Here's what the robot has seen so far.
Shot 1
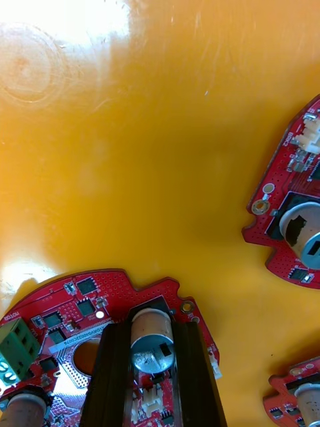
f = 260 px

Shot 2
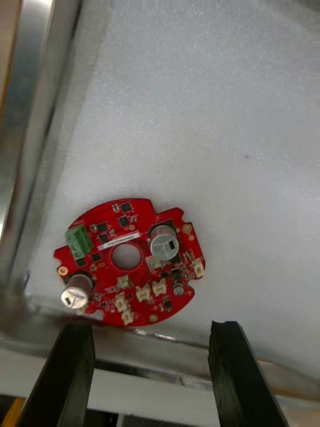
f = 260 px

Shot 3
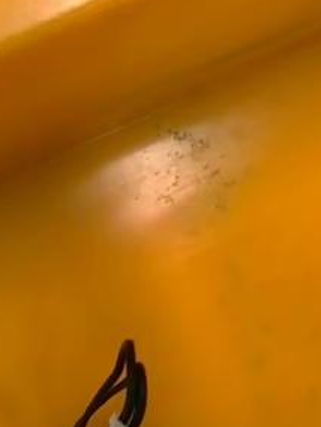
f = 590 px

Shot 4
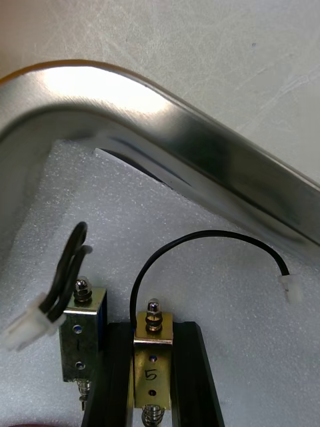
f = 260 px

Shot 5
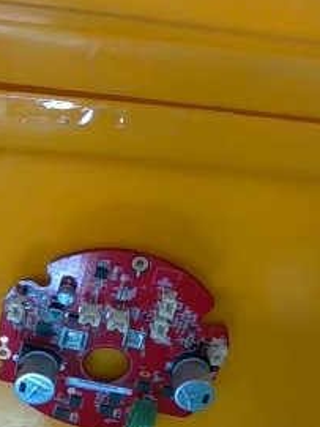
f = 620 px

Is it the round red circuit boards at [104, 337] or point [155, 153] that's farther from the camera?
round red circuit boards at [104, 337]
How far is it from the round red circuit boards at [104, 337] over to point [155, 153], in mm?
100
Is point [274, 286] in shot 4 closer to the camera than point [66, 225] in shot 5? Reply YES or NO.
YES
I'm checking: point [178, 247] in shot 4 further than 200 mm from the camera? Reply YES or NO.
NO
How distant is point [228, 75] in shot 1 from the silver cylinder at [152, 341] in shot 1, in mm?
88
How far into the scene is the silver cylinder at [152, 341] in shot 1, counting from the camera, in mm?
89
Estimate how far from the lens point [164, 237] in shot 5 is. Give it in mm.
245
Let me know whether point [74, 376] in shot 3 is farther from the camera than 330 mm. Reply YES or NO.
NO
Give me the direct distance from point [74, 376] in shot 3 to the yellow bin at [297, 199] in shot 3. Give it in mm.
72
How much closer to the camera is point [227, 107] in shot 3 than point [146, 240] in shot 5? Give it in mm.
94
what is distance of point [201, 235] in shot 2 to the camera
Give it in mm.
173
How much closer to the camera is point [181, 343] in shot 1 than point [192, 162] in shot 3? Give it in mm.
59
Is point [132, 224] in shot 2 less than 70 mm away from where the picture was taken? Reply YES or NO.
NO
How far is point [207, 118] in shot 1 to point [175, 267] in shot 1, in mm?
54
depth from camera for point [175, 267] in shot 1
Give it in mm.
99
